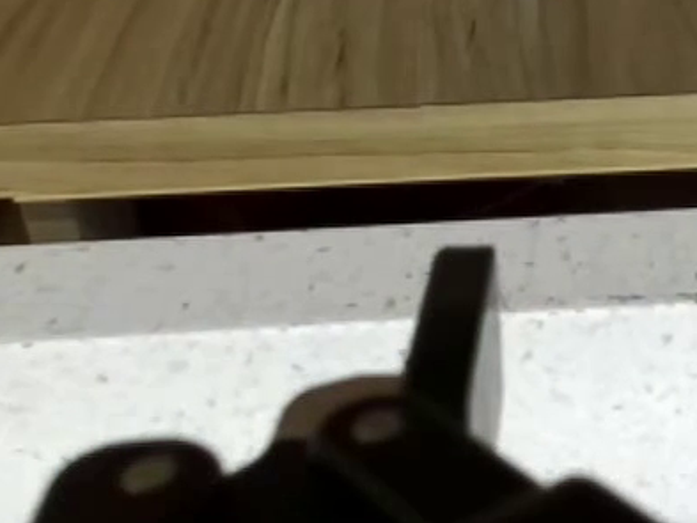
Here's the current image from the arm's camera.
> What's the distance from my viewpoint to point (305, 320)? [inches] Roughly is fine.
It's roughly 11 in from the lens.
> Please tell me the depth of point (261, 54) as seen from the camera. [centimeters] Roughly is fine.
About 35 cm.
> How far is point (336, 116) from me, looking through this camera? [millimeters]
316 mm.
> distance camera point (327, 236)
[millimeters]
The depth is 307 mm.
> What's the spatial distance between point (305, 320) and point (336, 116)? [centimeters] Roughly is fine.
About 6 cm apart.
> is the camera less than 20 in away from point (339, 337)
Yes
